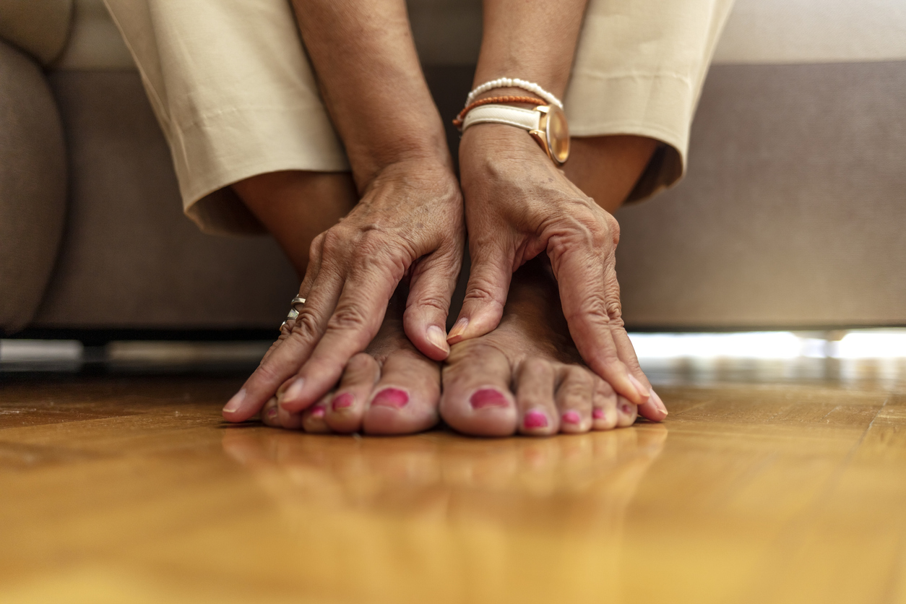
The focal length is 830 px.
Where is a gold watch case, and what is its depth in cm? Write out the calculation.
Location: (553, 133)
Endpoints: (546, 105), (560, 165)
Size in pixels = √((560 - 546)² + (165 - 105)²) = 62 px
Real size ≈ 3.4 cm
Distance from the camera = focal length · real size / size in pixels = 830 · 3.4 / 62 = 45.5 cm
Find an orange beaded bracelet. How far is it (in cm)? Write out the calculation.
Location: (494, 100)
Endpoints: (453, 120), (540, 99)
Size in pixels = √((540 - 453)² + (120 - 99)²) = 89 px
Real size ≈ 5.2 cm
Distance from the camera = focal length · real size / size in pixels = 830 · 5.2 / 89 = 48.5 cm
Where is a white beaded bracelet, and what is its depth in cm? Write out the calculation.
Location: (514, 85)
Endpoints: (469, 92), (559, 99)
Size in pixels = √((559 - 469)² + (99 - 92)²) = 90 px
Real size ≈ 5.0 cm
Distance from the camera = focal length · real size / size in pixels = 830 · 5.0 / 90 = 46.1 cm
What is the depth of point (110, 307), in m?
0.664
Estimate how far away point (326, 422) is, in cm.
34.2
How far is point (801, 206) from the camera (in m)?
0.637
